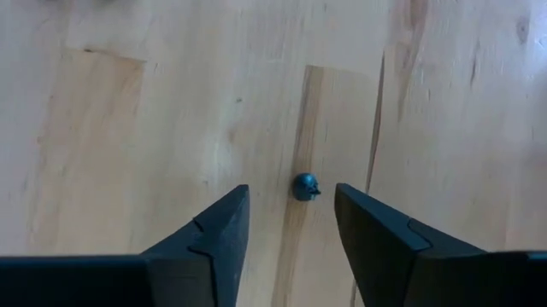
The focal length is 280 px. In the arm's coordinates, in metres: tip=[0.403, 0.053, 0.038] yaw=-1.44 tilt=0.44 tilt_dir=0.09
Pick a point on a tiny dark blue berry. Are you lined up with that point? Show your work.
Tiny dark blue berry: pixel (305, 185)
Going straight down, the gripper lands at: (290, 191)
Offset right in the picture: about 0.007 m
Offset up in the picture: about 0.003 m
Picture right, in the arm's axes = (cos(yaw), sin(yaw)) = (cos(-1.44), sin(-1.44)) = (0.130, -0.991)
Picture up, in the arm's axes = (-sin(yaw), cos(yaw)) = (0.991, 0.130)
Move = offset right * picture right + offset up * picture up = 0.007 * (0.130, -0.991) + 0.003 * (0.991, 0.130) = (0.004, -0.007) m
Goal = tip + move = (0.403, 0.053) + (0.004, -0.007) = (0.407, 0.046) m
Length of the move = sqrt(0.004^2 + (-0.007)^2) = 0.008 m
Lined up (within 0.02 m)? 0.008 < 0.02, so yes
